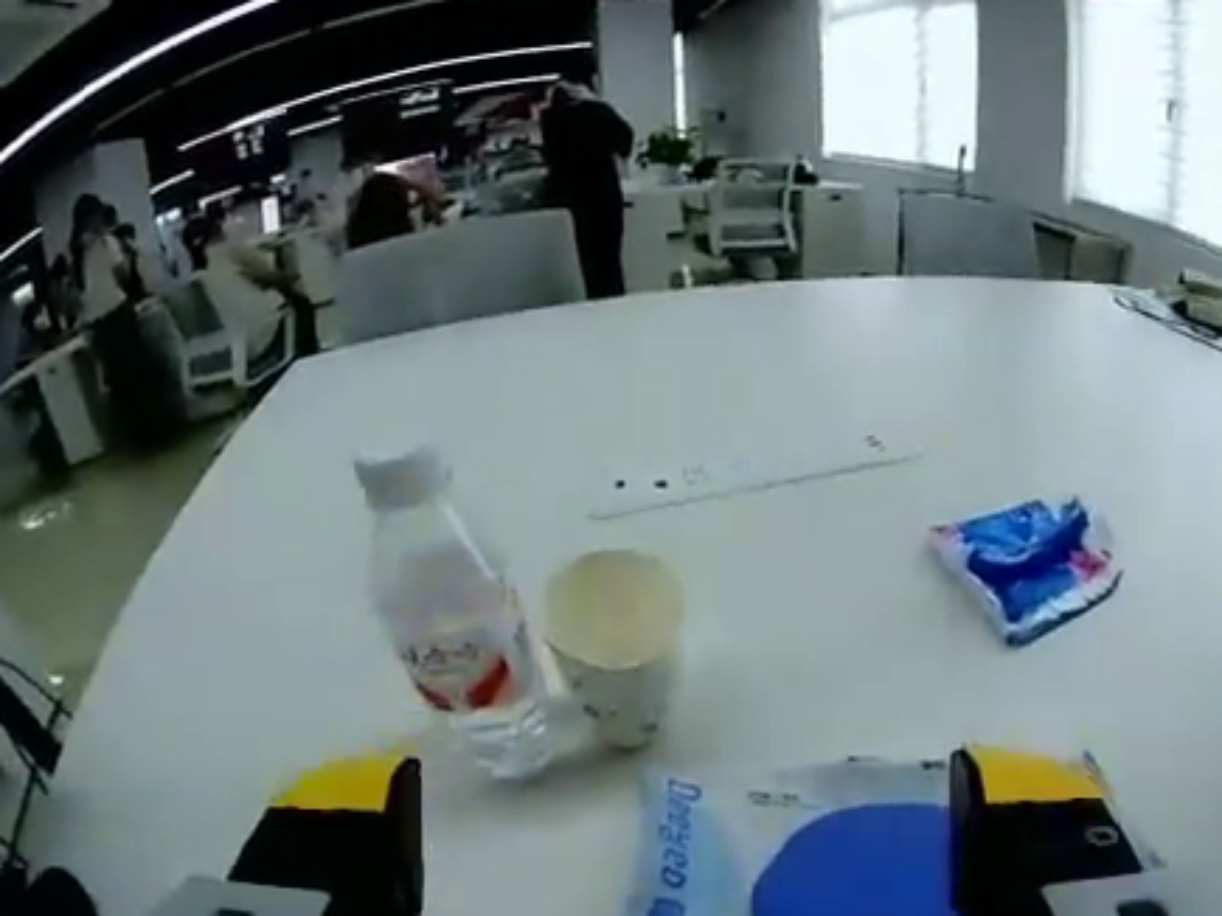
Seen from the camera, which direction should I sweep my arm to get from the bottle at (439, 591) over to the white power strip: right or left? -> right
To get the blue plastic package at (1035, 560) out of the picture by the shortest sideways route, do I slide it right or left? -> right
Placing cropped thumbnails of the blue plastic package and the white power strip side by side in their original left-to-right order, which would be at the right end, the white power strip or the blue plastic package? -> the blue plastic package
